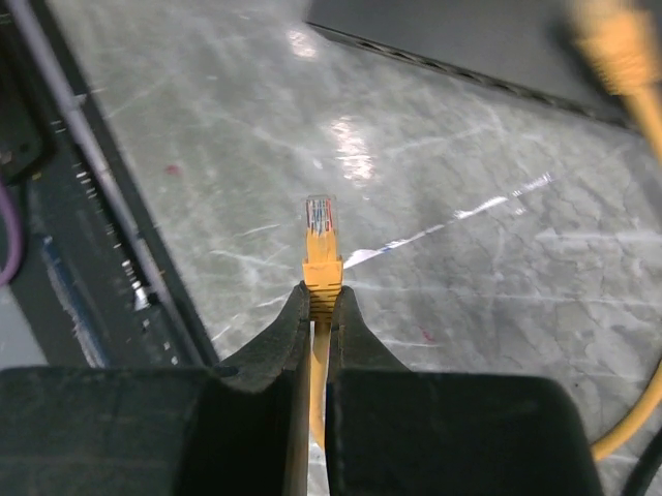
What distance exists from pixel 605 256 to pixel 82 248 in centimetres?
31.0

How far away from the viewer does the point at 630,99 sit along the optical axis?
0.156 m

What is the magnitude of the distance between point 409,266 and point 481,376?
6.76 inches

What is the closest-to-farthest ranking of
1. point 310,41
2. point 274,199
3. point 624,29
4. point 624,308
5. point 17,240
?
point 624,29 → point 624,308 → point 310,41 → point 274,199 → point 17,240

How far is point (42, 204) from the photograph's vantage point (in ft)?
0.925

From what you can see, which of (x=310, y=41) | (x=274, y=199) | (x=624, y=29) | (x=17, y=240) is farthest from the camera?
(x=17, y=240)

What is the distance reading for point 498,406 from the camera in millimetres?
32

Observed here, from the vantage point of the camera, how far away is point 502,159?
180 millimetres

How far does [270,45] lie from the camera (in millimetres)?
207

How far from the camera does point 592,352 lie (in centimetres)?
18.3

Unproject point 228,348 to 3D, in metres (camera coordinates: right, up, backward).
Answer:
(-0.069, -0.064, -0.254)

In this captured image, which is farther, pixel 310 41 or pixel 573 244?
pixel 310 41

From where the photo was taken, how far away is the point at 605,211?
0.170 m

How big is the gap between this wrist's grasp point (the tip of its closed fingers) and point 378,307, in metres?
0.071

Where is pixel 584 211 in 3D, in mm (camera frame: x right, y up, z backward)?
(105, 15, -173)

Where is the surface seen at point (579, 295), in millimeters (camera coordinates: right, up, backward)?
(107, -22, -180)

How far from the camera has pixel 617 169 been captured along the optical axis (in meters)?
0.166

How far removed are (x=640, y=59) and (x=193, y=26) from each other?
0.690 ft

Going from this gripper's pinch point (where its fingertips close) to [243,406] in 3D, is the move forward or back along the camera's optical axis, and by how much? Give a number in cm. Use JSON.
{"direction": "back", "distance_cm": 10.5}

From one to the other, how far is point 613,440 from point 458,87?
0.580ft

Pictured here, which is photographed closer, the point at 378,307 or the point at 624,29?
the point at 624,29

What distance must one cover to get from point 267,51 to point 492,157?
0.125 metres

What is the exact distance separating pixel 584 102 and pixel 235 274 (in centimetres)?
19.4

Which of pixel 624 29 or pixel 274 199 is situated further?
pixel 274 199

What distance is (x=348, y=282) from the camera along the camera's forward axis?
21.7 centimetres

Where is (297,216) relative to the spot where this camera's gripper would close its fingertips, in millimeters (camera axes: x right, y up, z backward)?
(-17, 34, -71)

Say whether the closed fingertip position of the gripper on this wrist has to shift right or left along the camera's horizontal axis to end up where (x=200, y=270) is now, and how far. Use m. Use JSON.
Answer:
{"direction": "left", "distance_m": 0.080}
